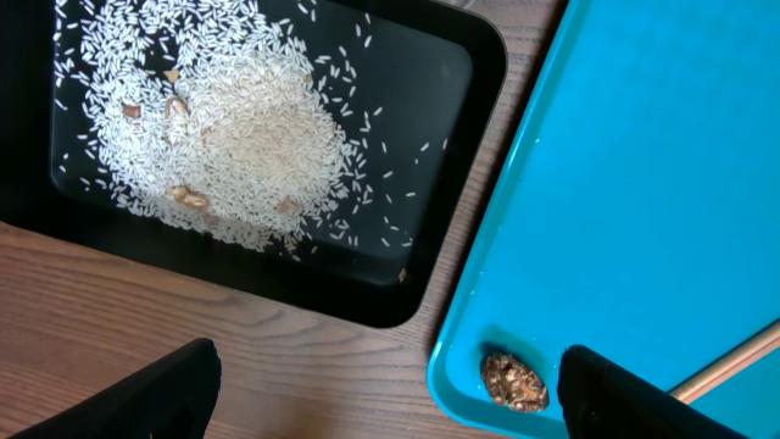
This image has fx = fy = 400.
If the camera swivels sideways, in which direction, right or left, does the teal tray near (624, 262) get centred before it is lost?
right

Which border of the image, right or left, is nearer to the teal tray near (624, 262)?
right

